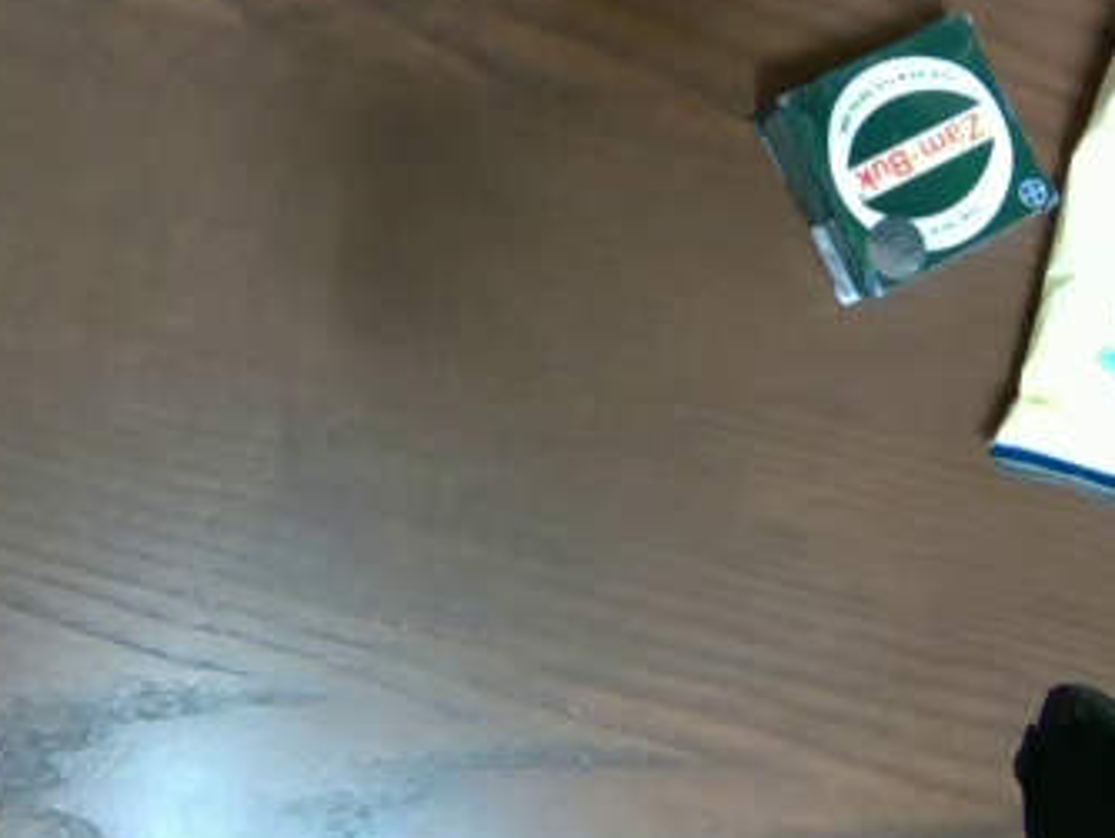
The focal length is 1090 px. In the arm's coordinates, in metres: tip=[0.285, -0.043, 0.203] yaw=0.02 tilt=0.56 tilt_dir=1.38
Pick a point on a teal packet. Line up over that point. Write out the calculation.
Teal packet: at (899, 145)
Going straight down, the gripper lands at: (390, 554)
Error right in the picture ≈ 0.139 m
Error up in the picture ≈ 0.115 m
Picture right, in the arm's axes = (cos(yaw), sin(yaw)) = (cos(0.02), sin(0.02)) = (1.000, 0.020)
Picture up, in the arm's axes = (-sin(yaw), cos(yaw)) = (-0.020, 1.000)
Move = error right * picture right + error up * picture up = 0.139 * (1.000, 0.020) + 0.115 * (-0.020, 1.000) = (0.137, 0.118) m
New position = tip + move = (0.285, -0.043) + (0.137, 0.118) = (0.422, 0.075) m
Distance to move = sqrt(0.137^2 + 0.118^2) = 0.181 m
Already lined up (within 0.02 m)? 0.181 >= 0.02, so no
